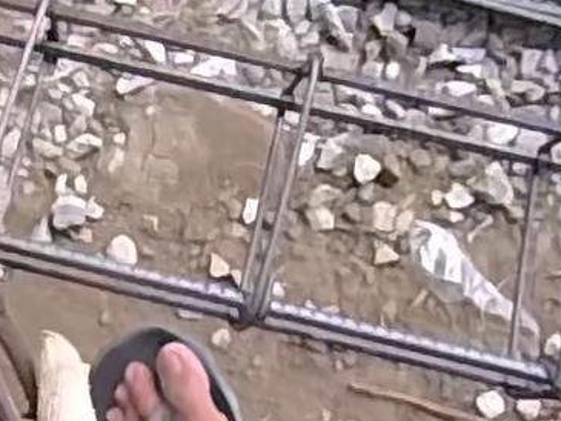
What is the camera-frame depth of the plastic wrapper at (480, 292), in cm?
75.6
